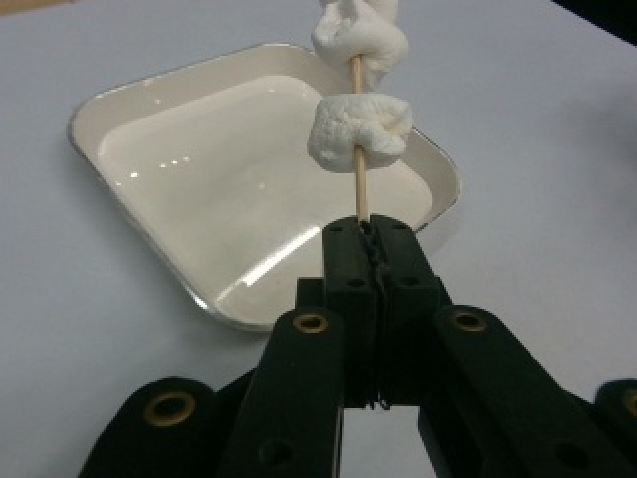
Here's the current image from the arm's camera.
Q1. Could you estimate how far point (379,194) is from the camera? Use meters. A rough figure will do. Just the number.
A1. 0.23

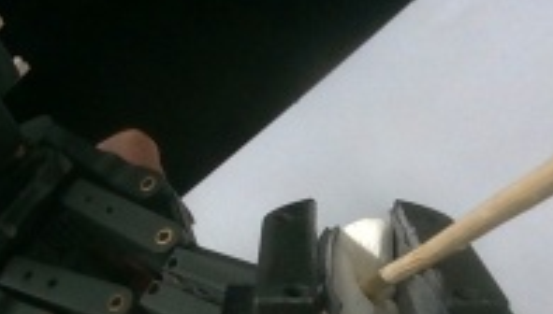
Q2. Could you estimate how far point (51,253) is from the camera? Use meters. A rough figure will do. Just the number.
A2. 0.19

